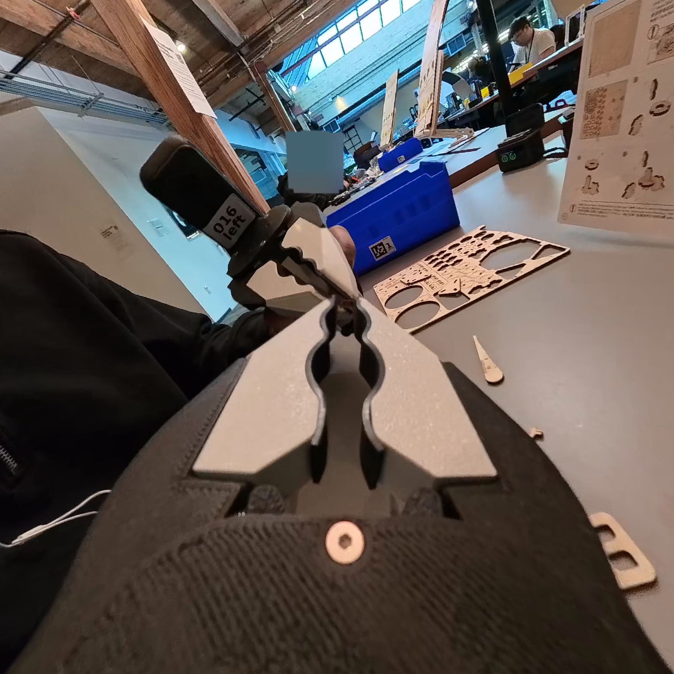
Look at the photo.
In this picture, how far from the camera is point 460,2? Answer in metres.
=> 4.67 meters.
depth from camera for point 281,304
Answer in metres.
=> 0.19 meters.
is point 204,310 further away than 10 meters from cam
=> No.
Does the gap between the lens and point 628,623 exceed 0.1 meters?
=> No.
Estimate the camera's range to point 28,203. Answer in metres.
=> 3.42 meters.
